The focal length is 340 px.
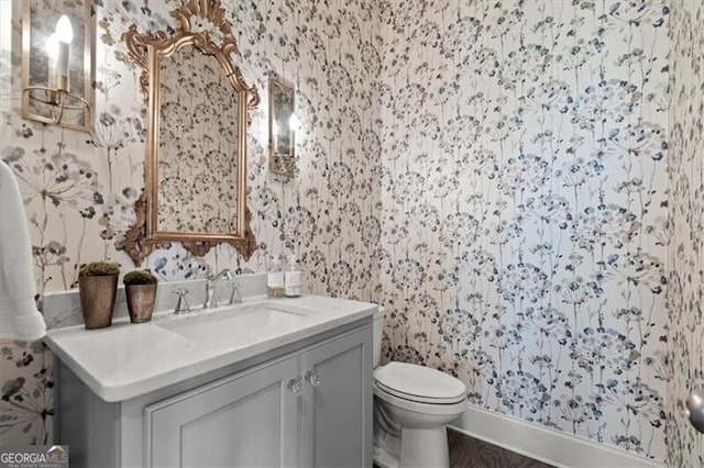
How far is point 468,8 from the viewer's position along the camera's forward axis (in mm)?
2008

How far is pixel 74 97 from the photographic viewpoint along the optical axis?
1021 millimetres

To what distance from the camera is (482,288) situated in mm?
1941

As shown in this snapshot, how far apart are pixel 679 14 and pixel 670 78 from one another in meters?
0.24

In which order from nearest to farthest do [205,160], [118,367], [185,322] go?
[118,367] → [185,322] → [205,160]

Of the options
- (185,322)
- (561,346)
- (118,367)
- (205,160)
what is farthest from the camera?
(561,346)

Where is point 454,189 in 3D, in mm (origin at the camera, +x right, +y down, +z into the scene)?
(624, -270, 2043)

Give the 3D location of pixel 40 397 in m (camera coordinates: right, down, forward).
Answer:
(-0.90, 0.47, 0.97)

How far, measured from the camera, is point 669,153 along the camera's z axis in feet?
4.78

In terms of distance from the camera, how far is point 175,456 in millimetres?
712

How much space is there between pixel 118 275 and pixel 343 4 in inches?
77.7

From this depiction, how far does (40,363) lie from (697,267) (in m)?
2.04

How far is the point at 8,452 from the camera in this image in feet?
2.90

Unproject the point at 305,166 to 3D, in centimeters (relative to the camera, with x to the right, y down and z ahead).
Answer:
(-25, -37, 182)

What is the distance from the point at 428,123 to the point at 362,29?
2.56ft

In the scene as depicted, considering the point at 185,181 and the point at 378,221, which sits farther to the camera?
the point at 378,221

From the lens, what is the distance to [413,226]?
222 centimetres

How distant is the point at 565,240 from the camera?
5.57ft

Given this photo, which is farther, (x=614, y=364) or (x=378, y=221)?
(x=378, y=221)

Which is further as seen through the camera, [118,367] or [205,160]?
[205,160]

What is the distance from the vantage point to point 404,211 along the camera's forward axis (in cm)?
227

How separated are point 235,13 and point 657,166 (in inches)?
78.1

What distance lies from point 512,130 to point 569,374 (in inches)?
51.3
